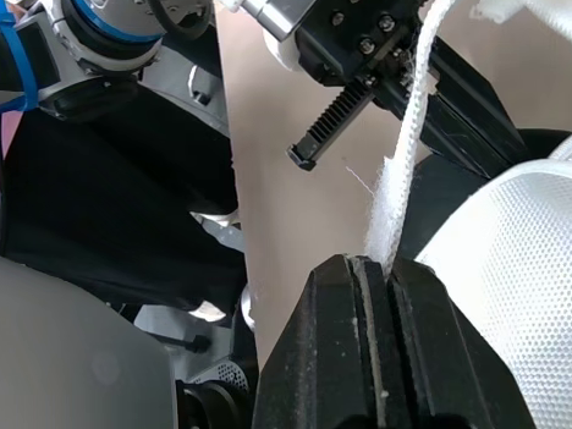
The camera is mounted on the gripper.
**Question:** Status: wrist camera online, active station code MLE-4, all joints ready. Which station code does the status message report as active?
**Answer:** The active station code is MLE-4.

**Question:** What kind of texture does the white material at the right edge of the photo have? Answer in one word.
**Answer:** Mesh

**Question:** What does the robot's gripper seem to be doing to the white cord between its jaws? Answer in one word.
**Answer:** Gripping

**Question:** Please identify which of the surface at column 121, row 1 and the white strap seen at column 403, row 201 is nearest the camera. Tell me briefly.
**Answer:** the white strap seen at column 403, row 201

**Question:** Checking: how far is the surface at column 231, row 413 from the white strap seen at column 403, row 201 (mm)? Tell me briefly.
**Answer:** Around 315 mm, point to point.

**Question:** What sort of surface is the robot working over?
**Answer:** It is working over a plain beige or tan tabletop.

